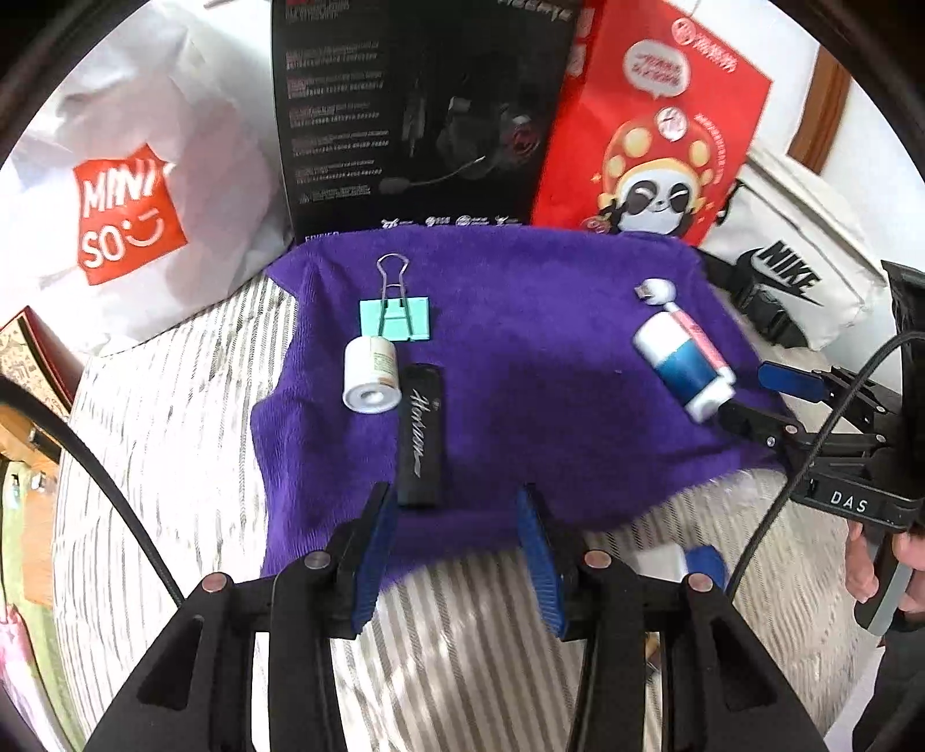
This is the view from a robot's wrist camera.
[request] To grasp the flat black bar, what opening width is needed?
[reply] 2.3 cm
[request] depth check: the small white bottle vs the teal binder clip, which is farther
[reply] The teal binder clip
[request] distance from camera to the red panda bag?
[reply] 19.7 cm
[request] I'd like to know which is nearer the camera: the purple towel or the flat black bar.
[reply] The flat black bar
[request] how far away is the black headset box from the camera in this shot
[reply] 18.8 cm
